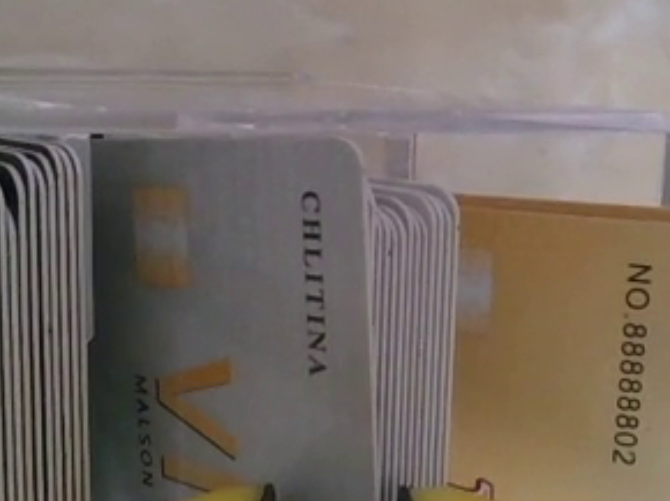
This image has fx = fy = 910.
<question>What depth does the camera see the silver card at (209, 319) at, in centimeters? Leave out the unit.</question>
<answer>9.3</answer>
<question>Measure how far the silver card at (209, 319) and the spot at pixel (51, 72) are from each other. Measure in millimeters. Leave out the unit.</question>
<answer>62</answer>
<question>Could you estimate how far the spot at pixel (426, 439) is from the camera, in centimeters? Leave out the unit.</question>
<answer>9.3</answer>
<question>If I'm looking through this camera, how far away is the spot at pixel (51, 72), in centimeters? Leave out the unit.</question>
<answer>13.5</answer>
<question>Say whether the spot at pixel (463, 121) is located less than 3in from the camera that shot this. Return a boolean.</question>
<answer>false</answer>
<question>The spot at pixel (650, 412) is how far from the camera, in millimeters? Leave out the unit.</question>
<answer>136</answer>
